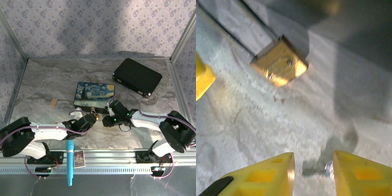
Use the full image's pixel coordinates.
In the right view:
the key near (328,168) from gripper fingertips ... 22 mm
